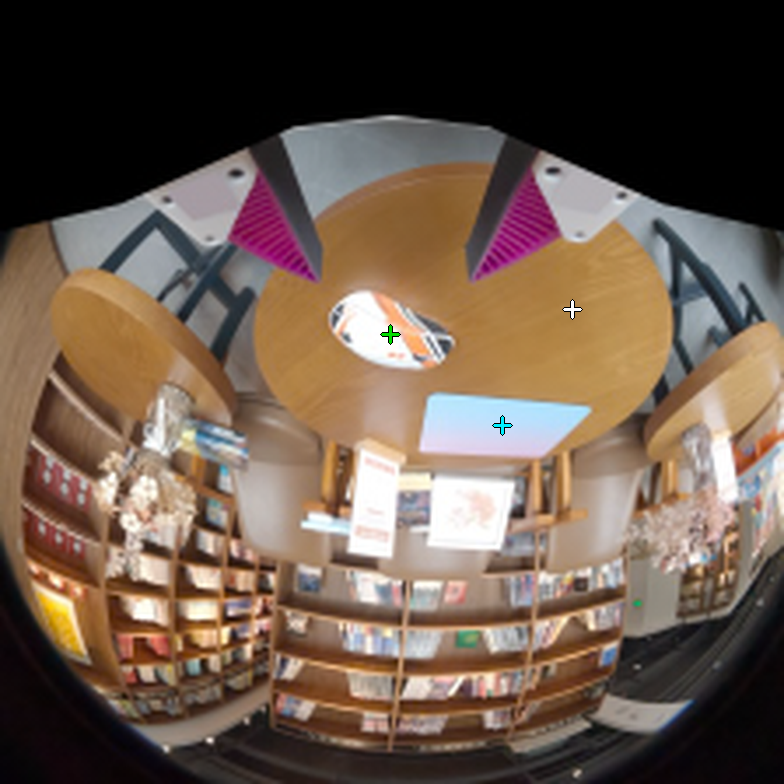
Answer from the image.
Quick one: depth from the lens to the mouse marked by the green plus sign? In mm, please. 280 mm
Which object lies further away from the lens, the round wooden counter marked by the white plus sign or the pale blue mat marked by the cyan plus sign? the pale blue mat
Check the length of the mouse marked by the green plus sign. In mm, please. 120 mm
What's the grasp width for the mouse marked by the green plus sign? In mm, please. 66 mm
